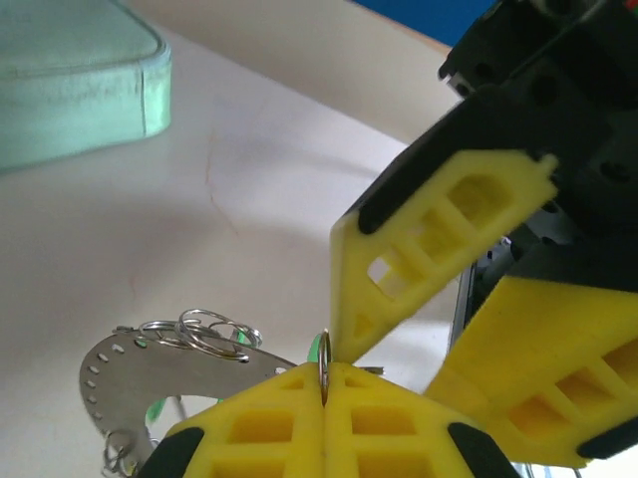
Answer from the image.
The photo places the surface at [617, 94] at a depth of 7.4 centimetres.
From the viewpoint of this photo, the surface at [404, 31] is 58.1 centimetres away.
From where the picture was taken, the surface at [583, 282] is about 9.6 centimetres away.
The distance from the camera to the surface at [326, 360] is 8.9 centimetres.
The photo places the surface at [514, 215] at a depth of 7.8 centimetres.
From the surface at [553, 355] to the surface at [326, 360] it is 5.0 centimetres.
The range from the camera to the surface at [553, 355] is 8.5 centimetres.
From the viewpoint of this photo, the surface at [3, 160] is 33.3 centimetres away.
